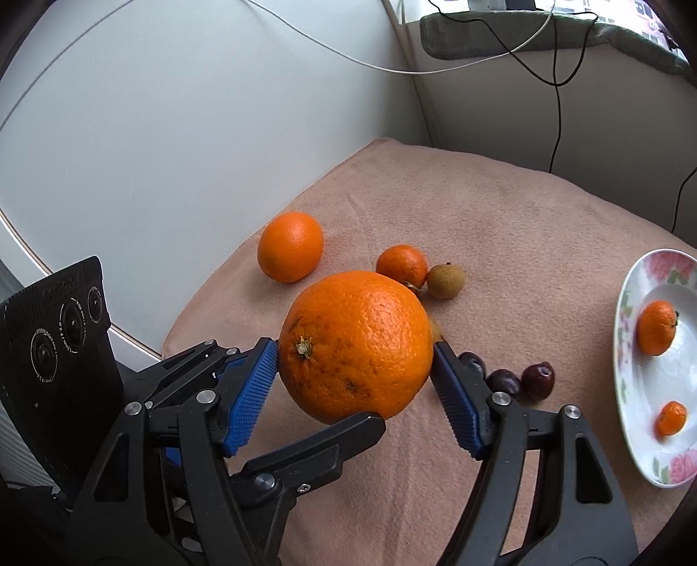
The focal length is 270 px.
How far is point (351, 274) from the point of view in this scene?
11.7cm

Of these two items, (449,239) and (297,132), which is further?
(297,132)

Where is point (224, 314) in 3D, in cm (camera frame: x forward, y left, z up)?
(27.7, 14.3, -4.4)

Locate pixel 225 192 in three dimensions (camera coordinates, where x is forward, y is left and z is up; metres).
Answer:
(0.289, 0.152, 0.101)

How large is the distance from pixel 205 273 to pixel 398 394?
0.304 metres

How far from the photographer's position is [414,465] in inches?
5.12

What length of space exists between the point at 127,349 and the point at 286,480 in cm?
33.5

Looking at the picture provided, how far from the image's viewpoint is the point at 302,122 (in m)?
0.314

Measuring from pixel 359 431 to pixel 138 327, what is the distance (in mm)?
333

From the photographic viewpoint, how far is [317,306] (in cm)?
10.4

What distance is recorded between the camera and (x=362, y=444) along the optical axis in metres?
0.086

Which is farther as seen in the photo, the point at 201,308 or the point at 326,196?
the point at 326,196

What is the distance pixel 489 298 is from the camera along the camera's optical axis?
0.182 metres

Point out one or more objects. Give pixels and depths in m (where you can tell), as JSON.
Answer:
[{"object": "wall", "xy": [174, 152], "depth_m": 0.225}, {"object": "brown longan", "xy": [445, 280], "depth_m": 0.185}, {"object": "floral plate", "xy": [632, 413]}, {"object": "mandarin", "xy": [401, 265], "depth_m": 0.195}, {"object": "large orange", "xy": [355, 344], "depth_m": 0.092}]

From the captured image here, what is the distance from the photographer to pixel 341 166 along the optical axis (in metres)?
0.381

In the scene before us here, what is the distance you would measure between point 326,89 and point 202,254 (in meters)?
0.281

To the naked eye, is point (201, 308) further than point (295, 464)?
Yes

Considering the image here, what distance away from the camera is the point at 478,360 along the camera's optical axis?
142 mm
